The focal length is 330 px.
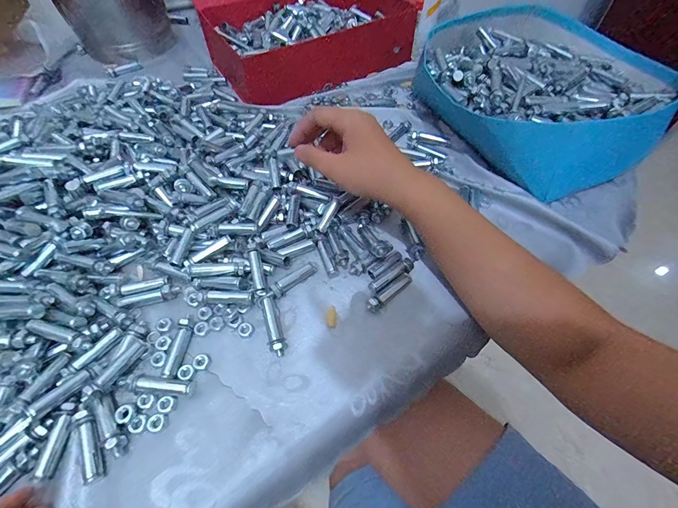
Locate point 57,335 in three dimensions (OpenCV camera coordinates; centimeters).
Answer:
(-23.3, 6.7, 27.2)

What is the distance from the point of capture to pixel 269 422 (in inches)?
10.09

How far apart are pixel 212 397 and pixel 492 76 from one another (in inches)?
17.81

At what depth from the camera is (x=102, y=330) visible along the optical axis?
0.289 meters

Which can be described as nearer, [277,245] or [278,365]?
[278,365]

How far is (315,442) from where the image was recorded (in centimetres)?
25.3

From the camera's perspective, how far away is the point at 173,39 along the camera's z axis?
0.583 metres

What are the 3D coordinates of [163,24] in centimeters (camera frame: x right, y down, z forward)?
(-30.0, -39.4, 56.2)

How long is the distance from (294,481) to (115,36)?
69.6 centimetres

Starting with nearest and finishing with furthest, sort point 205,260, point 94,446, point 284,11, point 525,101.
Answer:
point 94,446
point 205,260
point 525,101
point 284,11

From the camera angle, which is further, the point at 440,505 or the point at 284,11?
the point at 284,11

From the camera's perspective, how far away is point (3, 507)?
8.01 inches

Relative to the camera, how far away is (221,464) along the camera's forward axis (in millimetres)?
243

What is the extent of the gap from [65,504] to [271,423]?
0.144 metres

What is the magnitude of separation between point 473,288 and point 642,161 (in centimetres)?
26.5

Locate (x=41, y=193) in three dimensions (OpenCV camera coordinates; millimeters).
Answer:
(-302, -61, 333)

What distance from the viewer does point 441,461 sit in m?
0.396

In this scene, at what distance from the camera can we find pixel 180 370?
0.898 feet

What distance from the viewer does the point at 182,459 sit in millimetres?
245

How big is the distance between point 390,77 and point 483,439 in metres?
0.538

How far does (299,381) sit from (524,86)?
399 mm

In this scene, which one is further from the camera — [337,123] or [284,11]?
[284,11]

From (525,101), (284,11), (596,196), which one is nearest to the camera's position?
(525,101)
